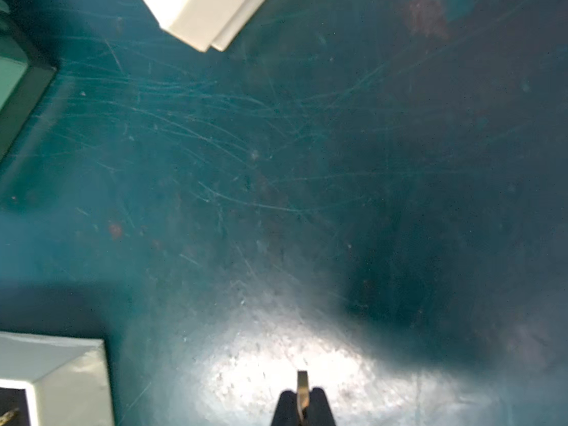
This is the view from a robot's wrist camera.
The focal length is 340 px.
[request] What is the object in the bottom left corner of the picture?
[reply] a white box-like object with a dark opening
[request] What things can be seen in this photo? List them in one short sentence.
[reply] There is a scratched dark teal surface, a white box-like object at the lower left, part of a white object at the top, part of a green object at the upper left, and the tips of a dark gripper at the bottom.
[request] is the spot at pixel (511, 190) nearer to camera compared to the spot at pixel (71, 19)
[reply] yes
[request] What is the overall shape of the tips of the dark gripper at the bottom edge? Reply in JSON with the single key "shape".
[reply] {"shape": "tapered"}
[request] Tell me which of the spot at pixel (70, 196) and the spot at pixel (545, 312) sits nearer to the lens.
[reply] the spot at pixel (545, 312)
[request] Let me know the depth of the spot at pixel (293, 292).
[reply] approx. 12.5 cm
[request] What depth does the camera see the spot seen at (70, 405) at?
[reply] approx. 13.4 cm
